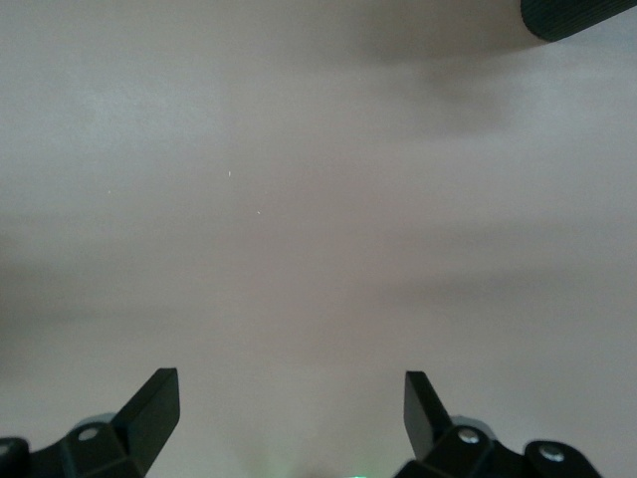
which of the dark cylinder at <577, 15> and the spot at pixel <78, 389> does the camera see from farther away the spot at pixel <78, 389>
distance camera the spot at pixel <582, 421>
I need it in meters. 0.638 meters
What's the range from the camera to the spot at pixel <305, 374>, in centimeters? 61.4 centimeters
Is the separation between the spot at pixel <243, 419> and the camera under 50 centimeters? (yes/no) no
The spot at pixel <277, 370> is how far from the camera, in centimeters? 61.2 centimeters
